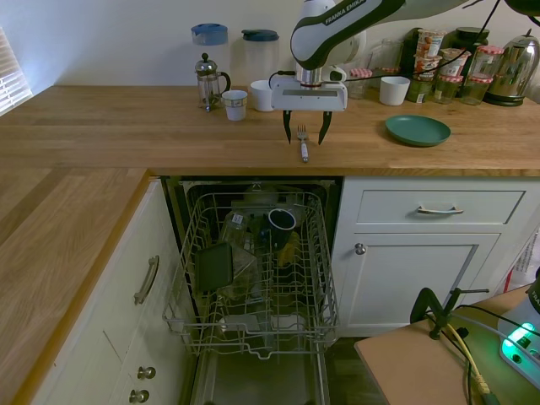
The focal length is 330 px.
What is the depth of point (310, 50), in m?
0.665
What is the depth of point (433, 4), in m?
0.541
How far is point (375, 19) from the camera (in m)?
0.573
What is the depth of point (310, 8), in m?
0.741
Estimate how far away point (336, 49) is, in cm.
68.1
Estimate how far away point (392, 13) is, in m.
0.559
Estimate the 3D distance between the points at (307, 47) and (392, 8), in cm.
17.3
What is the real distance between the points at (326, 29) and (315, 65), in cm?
7.3
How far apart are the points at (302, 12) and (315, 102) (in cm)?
21.0
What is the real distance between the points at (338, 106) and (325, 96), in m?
0.046
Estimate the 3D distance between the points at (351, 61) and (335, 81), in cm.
8.3
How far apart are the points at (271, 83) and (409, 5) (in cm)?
38.7
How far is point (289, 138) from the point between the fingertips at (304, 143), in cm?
4.6
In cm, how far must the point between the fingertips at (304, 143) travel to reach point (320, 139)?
4.7
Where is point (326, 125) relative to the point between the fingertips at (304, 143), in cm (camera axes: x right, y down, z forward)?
5.6, -4.1, -4.0
